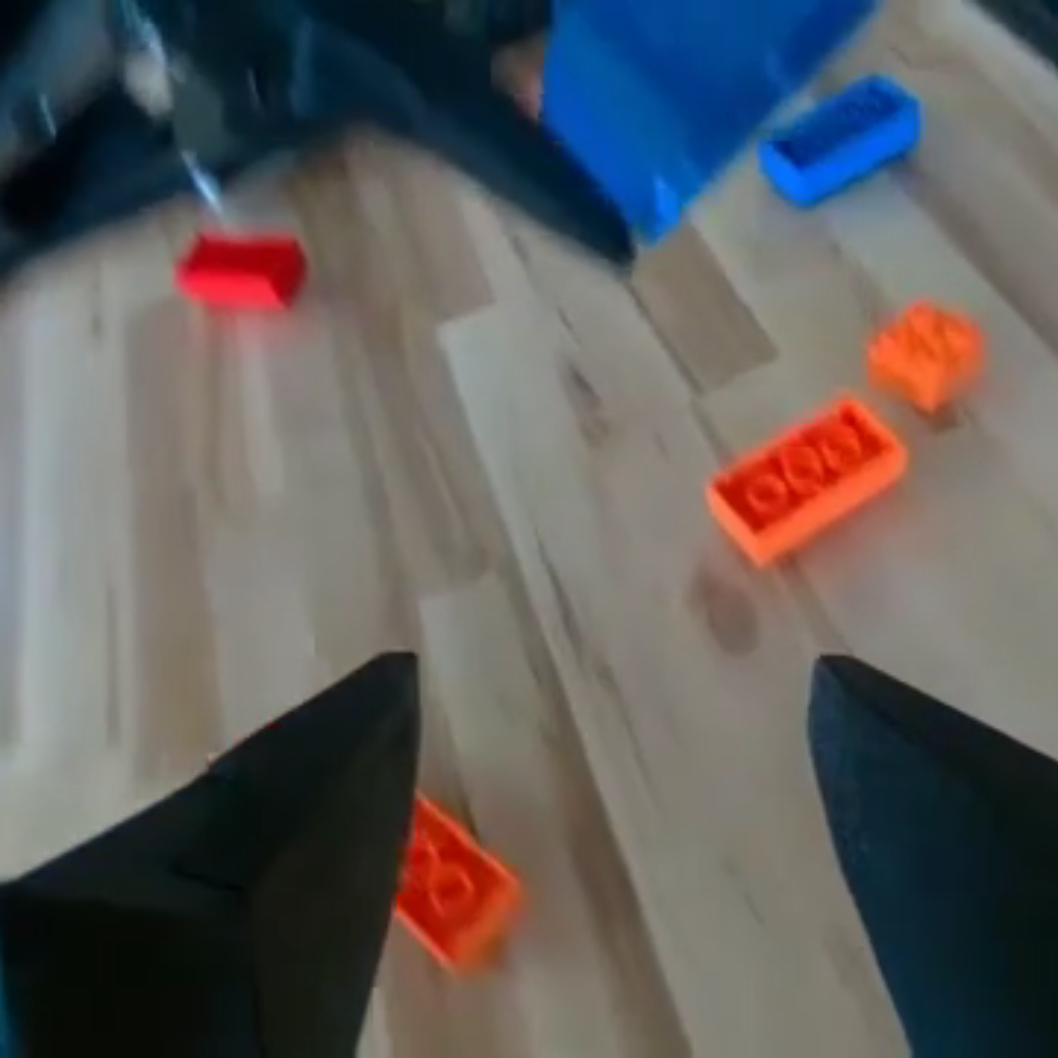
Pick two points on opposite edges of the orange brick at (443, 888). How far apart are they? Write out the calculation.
Real span ≈ 3.3 cm
Edge pixels: (408, 926), (482, 846)
Span in the image = √((482 − 408)² + (926 − 846)²) = 109 px
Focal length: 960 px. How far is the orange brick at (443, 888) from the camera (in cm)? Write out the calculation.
Depth = focal length × real span ÷ span in the image = 960 × 3.3 ÷ 109 = 29.1 cm
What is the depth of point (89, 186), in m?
0.593
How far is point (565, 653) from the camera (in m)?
0.352
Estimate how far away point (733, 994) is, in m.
0.278
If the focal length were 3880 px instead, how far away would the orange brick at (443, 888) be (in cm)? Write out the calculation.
Depth = focal length × real span ÷ span in the image = 3880 × 3.3 ÷ 109 = 117.5 cm
